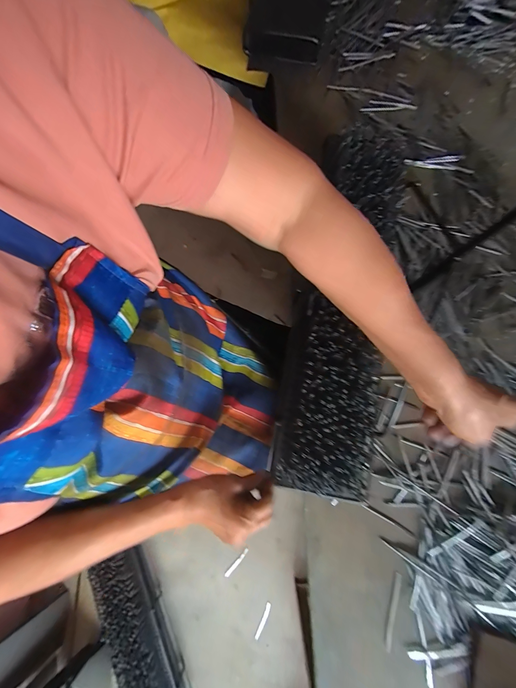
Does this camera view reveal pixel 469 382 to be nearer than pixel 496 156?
Yes

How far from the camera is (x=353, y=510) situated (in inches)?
18.47

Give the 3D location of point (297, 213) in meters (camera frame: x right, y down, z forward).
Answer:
(0.033, -0.108, 0.229)

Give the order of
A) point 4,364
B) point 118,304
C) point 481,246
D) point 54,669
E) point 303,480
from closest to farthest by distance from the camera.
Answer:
point 4,364
point 118,304
point 303,480
point 481,246
point 54,669

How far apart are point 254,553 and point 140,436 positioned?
85.2 centimetres

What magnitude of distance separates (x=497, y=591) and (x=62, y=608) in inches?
45.80

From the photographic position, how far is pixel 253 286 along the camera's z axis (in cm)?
112.5

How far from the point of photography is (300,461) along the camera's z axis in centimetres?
37.4

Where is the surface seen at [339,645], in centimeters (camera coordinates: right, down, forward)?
(12.6, 46.3, 42.5)

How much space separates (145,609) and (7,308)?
3.332 feet

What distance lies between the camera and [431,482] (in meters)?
0.475

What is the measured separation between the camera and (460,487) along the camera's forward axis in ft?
1.554

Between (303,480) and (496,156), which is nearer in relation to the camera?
(303,480)

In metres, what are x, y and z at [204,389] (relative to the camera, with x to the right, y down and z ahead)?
(-0.082, 0.070, 0.423)

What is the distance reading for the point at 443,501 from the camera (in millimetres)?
466

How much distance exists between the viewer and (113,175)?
17.2 cm

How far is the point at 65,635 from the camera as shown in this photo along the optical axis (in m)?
0.799

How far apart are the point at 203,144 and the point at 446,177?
665 millimetres

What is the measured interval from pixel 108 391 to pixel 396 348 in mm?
253

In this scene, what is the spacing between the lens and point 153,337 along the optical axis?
12.26 inches

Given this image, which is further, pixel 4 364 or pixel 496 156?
pixel 496 156

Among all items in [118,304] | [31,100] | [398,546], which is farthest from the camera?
[398,546]

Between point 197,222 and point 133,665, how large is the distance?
1.341 metres
